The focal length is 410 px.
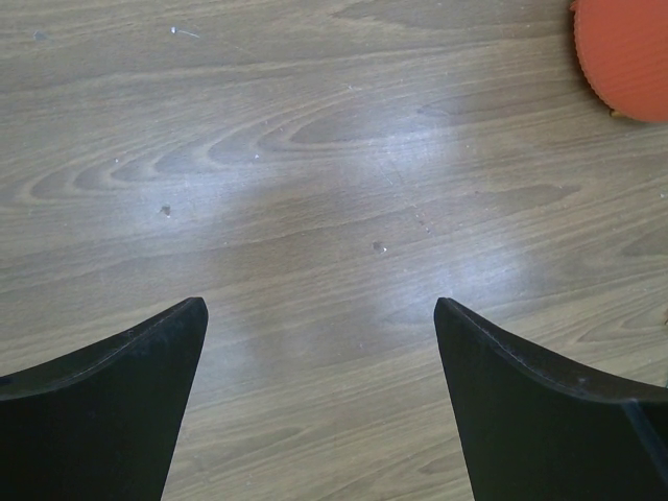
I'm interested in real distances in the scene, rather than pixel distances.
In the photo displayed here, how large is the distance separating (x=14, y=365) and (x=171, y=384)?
0.227 metres

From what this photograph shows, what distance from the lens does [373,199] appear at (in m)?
0.301

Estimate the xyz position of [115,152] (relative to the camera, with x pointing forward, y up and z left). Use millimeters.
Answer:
(265, 67, 145)

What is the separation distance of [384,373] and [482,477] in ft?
0.722

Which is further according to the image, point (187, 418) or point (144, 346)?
point (187, 418)

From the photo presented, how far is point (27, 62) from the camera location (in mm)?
249

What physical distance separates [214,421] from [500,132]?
1.007 ft

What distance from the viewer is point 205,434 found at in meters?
0.300

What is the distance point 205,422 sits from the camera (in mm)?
299

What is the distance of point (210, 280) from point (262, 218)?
0.057 meters

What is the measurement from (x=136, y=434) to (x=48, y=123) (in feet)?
0.791

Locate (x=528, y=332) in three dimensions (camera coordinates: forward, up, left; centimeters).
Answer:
(34.1, -6.5, -16.1)

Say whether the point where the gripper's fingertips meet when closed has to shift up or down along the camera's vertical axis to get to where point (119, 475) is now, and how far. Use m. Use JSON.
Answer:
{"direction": "down", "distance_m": 0.031}

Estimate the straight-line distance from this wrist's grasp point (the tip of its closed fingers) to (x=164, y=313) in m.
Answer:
0.052

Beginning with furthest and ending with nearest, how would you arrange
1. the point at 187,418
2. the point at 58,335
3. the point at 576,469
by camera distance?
the point at 187,418, the point at 58,335, the point at 576,469

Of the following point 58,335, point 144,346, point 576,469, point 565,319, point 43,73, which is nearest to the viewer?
point 576,469

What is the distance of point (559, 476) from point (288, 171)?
0.817 ft

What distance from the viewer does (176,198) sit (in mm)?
275

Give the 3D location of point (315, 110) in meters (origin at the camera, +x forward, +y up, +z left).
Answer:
(0.285, 0.101, 0.015)

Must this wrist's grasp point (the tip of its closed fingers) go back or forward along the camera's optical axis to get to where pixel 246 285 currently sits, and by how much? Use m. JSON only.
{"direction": "forward", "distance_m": 0.143}

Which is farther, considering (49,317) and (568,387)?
(49,317)

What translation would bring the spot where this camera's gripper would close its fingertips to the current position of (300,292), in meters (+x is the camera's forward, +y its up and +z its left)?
(0.150, -0.009, 0.020)

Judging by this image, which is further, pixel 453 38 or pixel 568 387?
pixel 453 38

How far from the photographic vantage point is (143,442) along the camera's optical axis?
103 mm

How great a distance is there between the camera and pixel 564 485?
0.226ft

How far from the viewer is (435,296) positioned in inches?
12.61

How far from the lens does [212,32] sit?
0.266m
